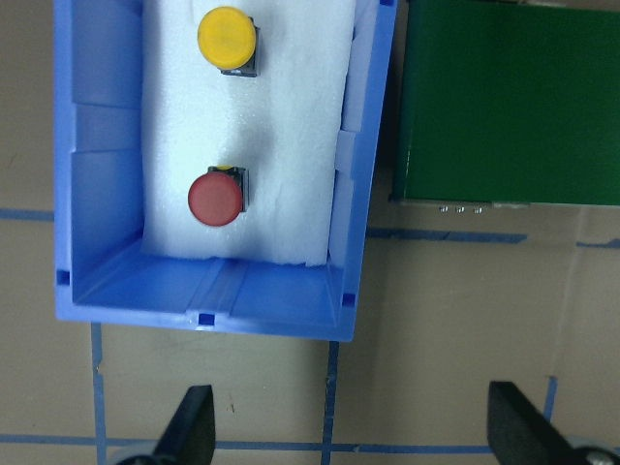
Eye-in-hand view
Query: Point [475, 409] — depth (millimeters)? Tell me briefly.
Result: Close to 487 millimetres.
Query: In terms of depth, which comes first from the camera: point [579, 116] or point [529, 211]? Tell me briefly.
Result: point [579, 116]
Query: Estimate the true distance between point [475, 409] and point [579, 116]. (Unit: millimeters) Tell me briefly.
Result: 315 millimetres or so.
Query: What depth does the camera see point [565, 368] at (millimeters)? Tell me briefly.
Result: About 481 millimetres.
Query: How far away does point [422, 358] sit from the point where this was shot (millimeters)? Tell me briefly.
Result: Somewhere near 470 millimetres.
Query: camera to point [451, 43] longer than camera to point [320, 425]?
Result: No
